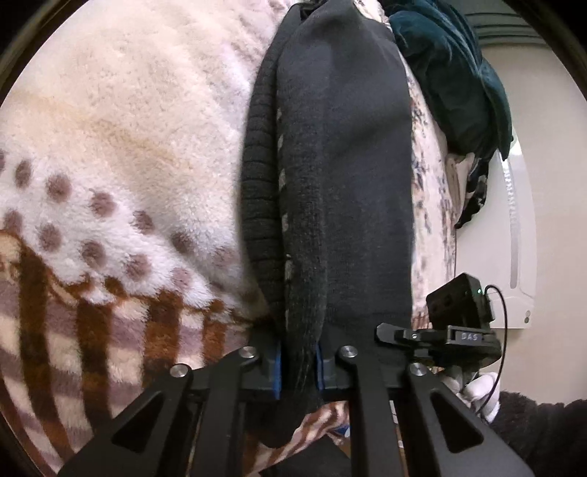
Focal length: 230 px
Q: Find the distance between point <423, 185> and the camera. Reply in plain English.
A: Point <423, 185> lies at roughly 39.5 centimeters from the camera.
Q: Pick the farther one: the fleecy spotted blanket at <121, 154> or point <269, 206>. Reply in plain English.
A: Comparing how far the fleecy spotted blanket at <121, 154> and point <269, 206> are from the camera, the farther is point <269, 206>.
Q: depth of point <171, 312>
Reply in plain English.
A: The scene depth at point <171, 312> is 9.1 centimeters.
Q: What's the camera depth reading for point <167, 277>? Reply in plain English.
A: The depth of point <167, 277> is 9.0 centimeters.
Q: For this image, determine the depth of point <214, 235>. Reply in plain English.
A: The estimated depth of point <214, 235> from the camera is 10.3 centimeters.
